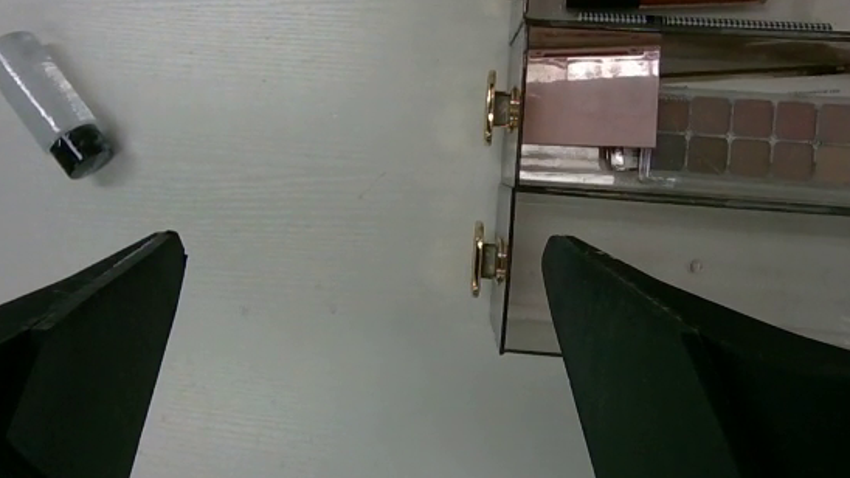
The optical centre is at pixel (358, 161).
Hey, could you tell me where the brown palette sits relative to the gripper camera? Give me x, y, z in centimetres, with the axes defined as x right, y down, z forward.
Answer:
(18.4, -1.4, 31.4)
